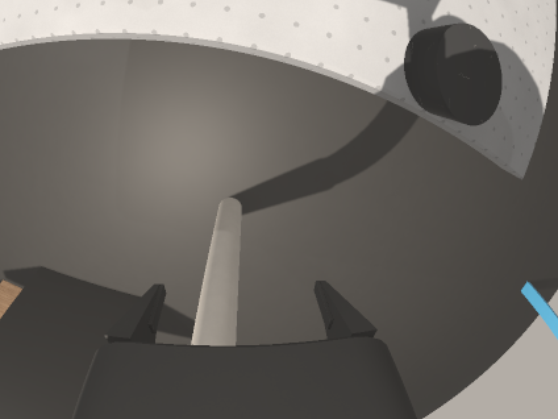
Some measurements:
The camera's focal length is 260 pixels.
Tell me how to nudge the arm so it's aiming right at the cap at [454, 73]. Use cm.
Answer:
9.4 right; 11.9 up
How far must I translate sideways so my jaws align with point [208, 15] in cm?
Answer:
1.4 left
Compute the x-y correction (end-effector frame, no approach) needed to point the gripper at point [503, 144]. Use cm.
Answer:
18.3 right; 9.1 up
In its own camera frame, must the tool tip rise or drop to point straight at point [208, 15]?
Answer:
up
